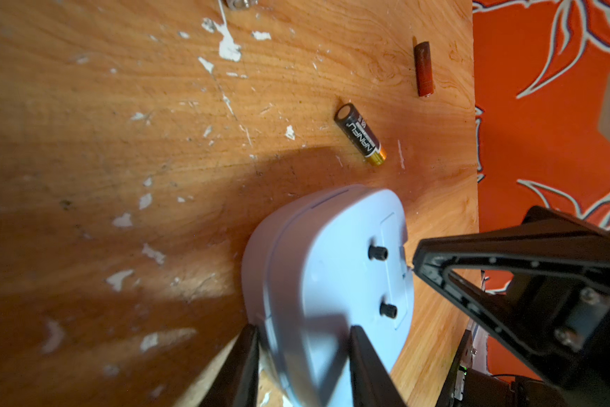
fingertip-to-black-and-gold battery seen at 349,119 lateral offset: Right by 24 millimetres.
vertical gripper jog to the black-and-gold battery seen at 349,119 in wrist frame: Up by 66 millimetres.
the black-and-gold battery seen at 349,119 range from camera: 144 millimetres.
